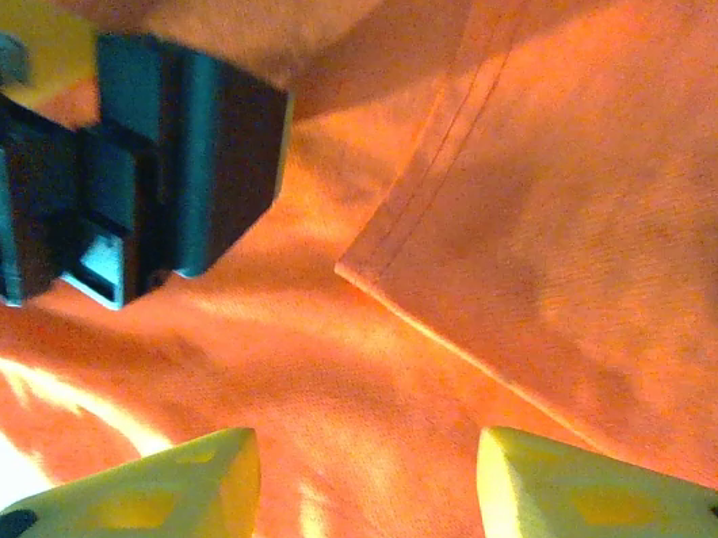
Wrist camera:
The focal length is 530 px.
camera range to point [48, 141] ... 0.113 m
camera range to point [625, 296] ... 0.152 m
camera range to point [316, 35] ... 0.183 m
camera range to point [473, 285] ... 0.166 m
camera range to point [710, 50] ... 0.142 m
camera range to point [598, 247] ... 0.154 m
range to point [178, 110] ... 0.119 m
